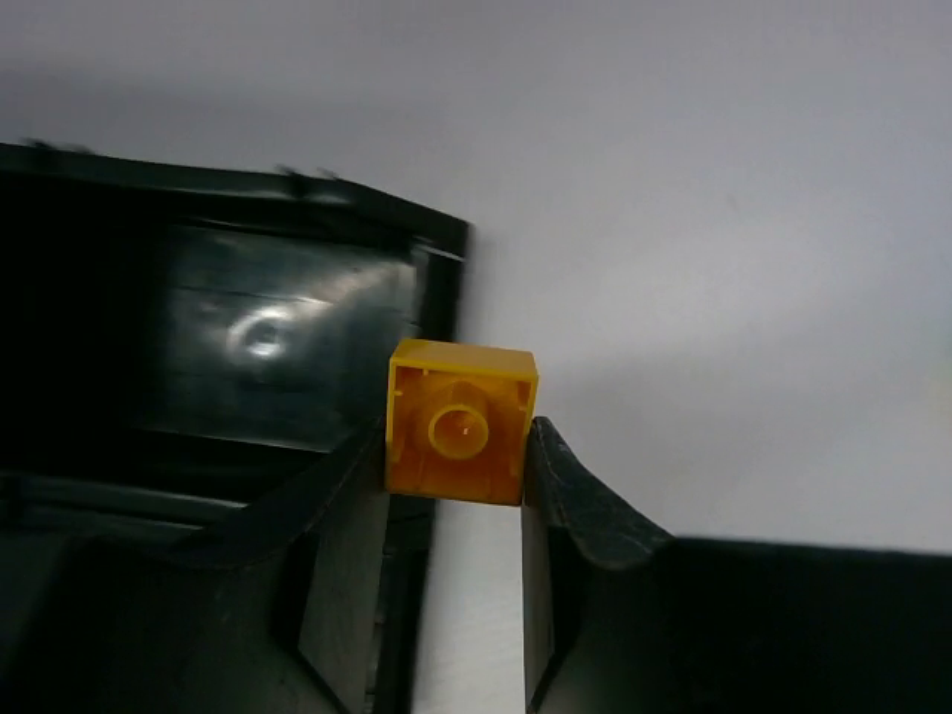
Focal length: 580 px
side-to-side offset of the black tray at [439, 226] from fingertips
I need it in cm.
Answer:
Left: 0.7 cm
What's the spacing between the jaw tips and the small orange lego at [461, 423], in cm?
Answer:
About 2.3 cm
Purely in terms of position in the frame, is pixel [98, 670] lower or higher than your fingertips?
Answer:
Lower
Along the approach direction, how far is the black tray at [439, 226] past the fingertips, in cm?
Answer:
About 9.9 cm
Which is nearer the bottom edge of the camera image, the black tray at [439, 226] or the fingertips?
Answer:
The fingertips
